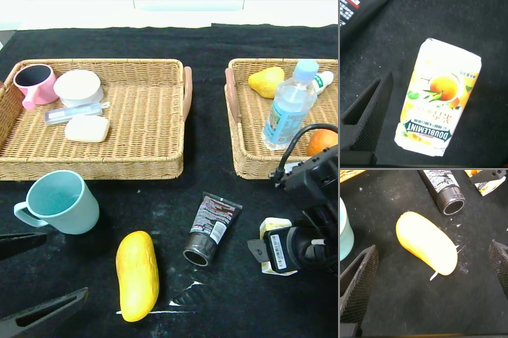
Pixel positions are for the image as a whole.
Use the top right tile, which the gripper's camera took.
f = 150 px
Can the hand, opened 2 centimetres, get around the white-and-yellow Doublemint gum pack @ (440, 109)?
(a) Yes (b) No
(b) No
